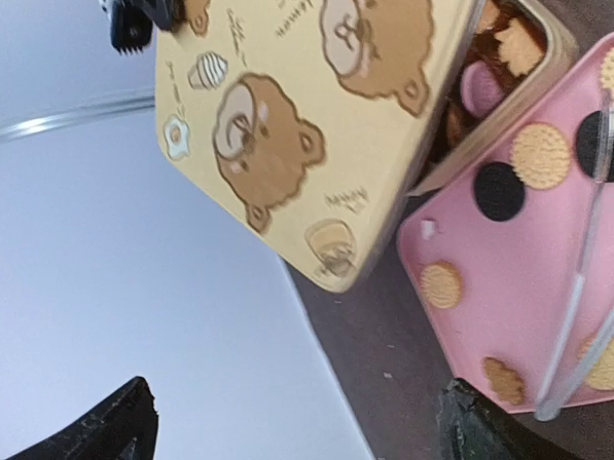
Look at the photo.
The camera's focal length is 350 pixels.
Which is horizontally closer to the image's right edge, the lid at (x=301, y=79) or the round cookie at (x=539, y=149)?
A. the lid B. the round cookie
B.

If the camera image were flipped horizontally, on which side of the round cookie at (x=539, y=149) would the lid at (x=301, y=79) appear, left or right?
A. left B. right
B.

